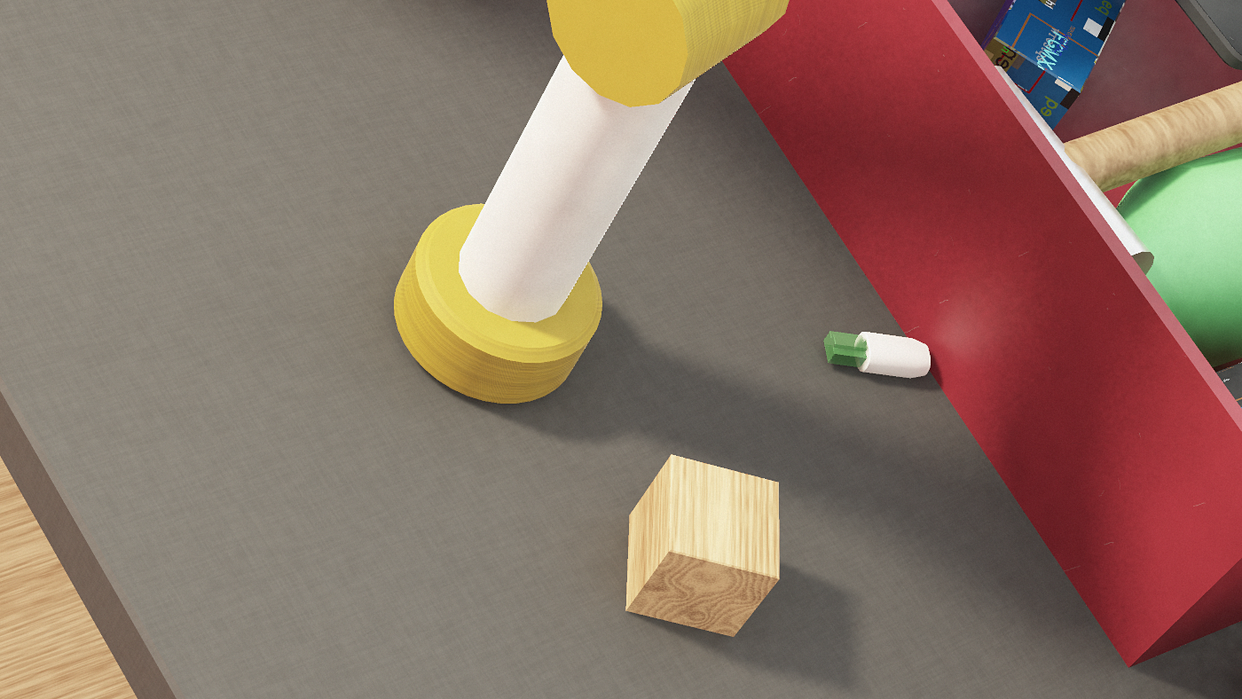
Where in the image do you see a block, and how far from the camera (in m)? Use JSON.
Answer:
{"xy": [703, 546], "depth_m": 0.945}

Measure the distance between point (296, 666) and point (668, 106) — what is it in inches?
9.05

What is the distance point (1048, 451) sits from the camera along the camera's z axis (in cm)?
105.5

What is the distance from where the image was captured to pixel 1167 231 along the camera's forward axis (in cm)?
109.3

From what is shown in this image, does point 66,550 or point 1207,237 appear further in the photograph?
point 1207,237

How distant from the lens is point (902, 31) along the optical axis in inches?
42.12

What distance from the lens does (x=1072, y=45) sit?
119.7cm

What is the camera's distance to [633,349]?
1048mm

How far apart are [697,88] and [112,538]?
36.7 centimetres

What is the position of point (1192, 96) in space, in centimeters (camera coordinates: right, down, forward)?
(27.6, -12.2, 127.4)

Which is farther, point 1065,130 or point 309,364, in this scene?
point 1065,130

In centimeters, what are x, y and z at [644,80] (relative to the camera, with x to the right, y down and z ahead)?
(0.8, -8.8, 86.6)

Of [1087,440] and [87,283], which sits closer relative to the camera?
[87,283]

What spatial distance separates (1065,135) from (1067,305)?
0.694 feet

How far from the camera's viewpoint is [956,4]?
49.14 inches

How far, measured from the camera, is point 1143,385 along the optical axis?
3.297 feet

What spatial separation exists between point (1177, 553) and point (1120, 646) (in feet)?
0.184

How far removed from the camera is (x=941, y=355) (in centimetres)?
109.4
